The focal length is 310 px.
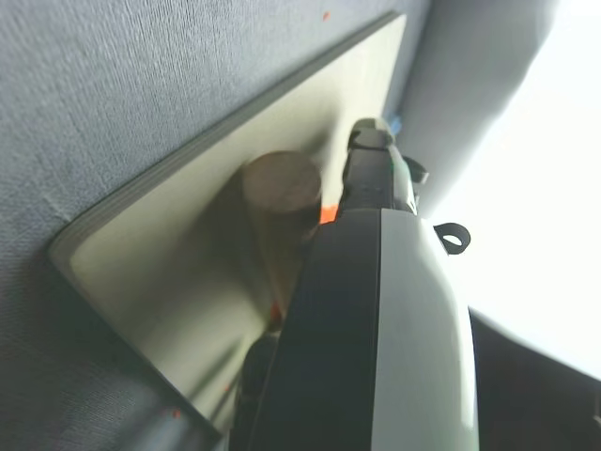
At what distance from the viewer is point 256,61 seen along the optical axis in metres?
0.103

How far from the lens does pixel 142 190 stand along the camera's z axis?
0.261 feet

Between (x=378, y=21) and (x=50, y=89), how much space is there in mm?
180

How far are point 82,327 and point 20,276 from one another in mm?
26

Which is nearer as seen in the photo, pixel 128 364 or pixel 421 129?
pixel 128 364

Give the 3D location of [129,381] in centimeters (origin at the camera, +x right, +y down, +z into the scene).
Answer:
(-7.2, 5.3, 11.6)

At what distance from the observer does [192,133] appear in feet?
0.301

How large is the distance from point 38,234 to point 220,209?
0.178 feet

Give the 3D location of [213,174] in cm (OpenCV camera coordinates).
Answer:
(-3.5, -2.1, 10.0)

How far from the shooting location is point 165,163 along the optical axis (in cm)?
8.6

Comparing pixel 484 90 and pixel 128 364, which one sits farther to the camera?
pixel 484 90

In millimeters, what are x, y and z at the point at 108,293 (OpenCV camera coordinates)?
(-57, 14, 82)

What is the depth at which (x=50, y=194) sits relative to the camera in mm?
63

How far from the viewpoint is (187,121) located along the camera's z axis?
8.8 cm

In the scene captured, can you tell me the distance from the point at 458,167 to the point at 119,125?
0.343m

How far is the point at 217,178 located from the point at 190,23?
43 mm

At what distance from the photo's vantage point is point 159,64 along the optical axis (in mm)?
73

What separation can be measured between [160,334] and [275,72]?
4.13 inches

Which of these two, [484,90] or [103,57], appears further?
[484,90]

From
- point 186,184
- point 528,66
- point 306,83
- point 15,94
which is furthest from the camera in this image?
point 528,66

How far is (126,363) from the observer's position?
11.0 centimetres

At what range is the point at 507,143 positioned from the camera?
0.309 metres

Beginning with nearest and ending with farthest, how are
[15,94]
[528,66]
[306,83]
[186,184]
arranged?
1. [15,94]
2. [186,184]
3. [306,83]
4. [528,66]
